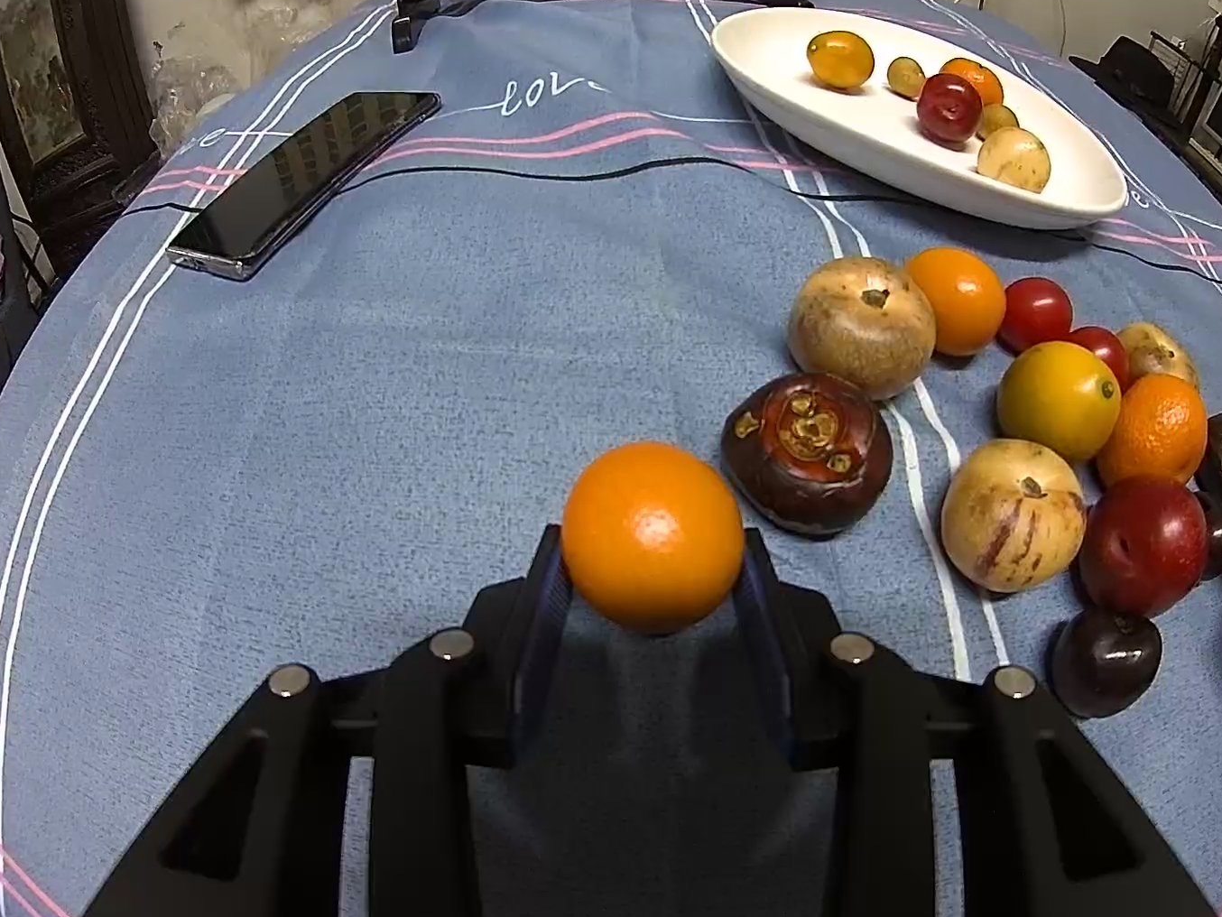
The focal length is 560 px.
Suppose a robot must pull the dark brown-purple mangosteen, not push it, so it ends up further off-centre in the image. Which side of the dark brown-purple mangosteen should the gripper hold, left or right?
Right
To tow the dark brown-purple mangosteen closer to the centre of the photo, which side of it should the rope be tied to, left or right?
Left
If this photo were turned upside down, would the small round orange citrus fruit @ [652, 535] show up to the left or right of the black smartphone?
Left
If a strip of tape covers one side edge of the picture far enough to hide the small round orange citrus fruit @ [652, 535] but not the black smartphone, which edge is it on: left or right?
Right
